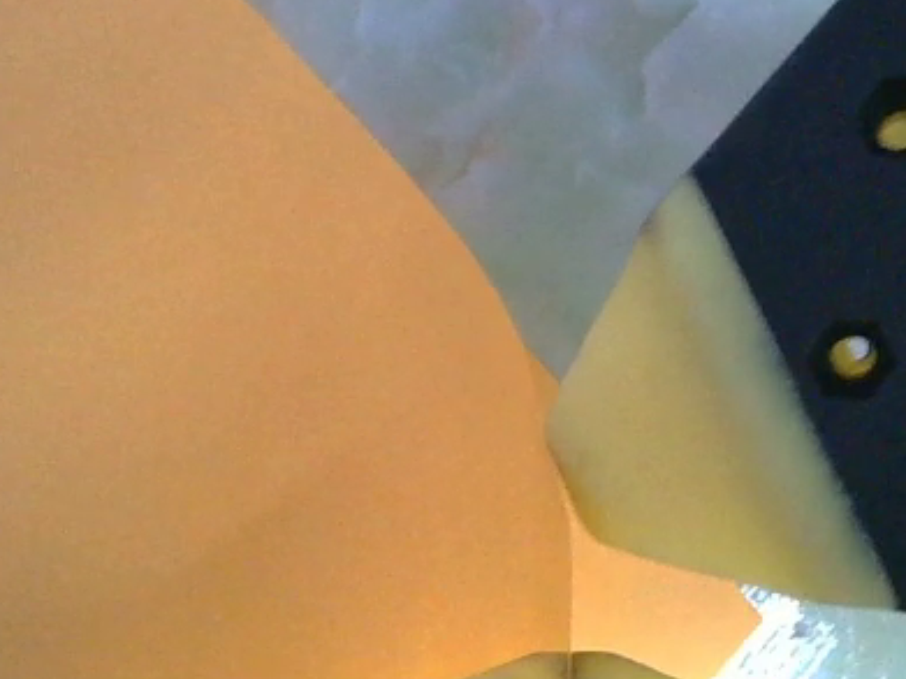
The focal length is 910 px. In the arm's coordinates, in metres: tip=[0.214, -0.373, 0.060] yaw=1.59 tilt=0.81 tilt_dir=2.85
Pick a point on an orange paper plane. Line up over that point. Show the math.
Orange paper plane: at (165, 385)
Where the gripper would land: (476, 626)
Offset right in the picture ≈ -0.047 m
Offset up in the picture ≈ 0.033 m
Picture right, in the arm's axes = (cos(yaw), sin(yaw)) = (cos(1.59), sin(1.59)) = (-0.019, 1.000)
Picture up, in the arm's axes = (-sin(yaw), cos(yaw)) = (-1.000, -0.019)
Move = offset right × picture right + offset up × picture up = -0.047 × (-0.019, 1.000) + 0.033 × (-1.000, -0.019) = (-0.032, -0.048) m
New position = tip + move = (0.214, -0.373) + (-0.032, -0.048) = (0.182, -0.421) m
Length of the move = √((-0.032)² + (-0.048)²) = 0.058 m
Lined up before the move (within 0.02 m)? 0.058 ≥ 0.02, so no
